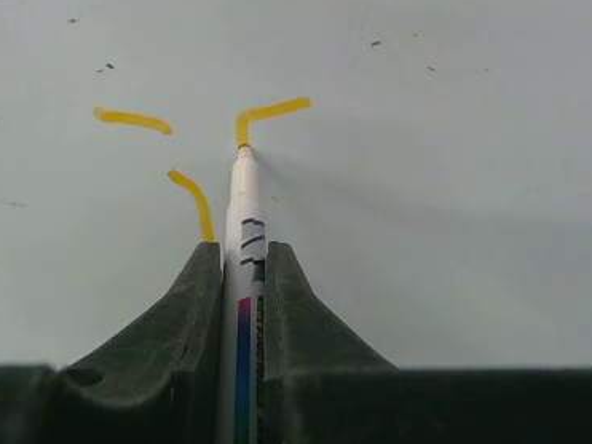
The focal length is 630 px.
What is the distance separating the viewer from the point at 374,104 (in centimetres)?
16.9

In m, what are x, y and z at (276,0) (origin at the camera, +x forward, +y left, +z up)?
(0.152, 0.005, 0.055)

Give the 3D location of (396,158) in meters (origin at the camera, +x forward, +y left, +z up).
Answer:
(0.178, -0.028, 0.018)

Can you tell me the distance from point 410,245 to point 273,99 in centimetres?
6.4

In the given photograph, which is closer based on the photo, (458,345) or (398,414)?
(398,414)

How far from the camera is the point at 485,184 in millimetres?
185

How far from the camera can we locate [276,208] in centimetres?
18.6

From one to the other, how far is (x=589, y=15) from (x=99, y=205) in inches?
5.64

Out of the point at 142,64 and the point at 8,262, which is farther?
the point at 8,262

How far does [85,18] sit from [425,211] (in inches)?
4.31

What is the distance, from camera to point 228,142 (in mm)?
173

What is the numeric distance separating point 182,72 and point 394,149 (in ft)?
0.205

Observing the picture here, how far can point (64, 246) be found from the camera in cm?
19.0

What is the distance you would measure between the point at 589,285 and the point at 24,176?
0.588 ft

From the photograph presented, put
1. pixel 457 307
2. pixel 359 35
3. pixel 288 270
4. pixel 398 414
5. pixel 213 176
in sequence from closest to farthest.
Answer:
pixel 398 414 < pixel 288 270 < pixel 359 35 < pixel 213 176 < pixel 457 307

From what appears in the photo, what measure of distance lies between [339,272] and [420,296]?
0.029m

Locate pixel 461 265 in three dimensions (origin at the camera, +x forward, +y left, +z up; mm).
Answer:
(201, -52, -14)

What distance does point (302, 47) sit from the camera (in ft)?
0.522

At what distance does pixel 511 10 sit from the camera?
0.157 metres

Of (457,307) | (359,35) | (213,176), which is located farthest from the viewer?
(457,307)

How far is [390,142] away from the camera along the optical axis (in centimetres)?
17.6

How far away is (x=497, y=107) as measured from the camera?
172mm
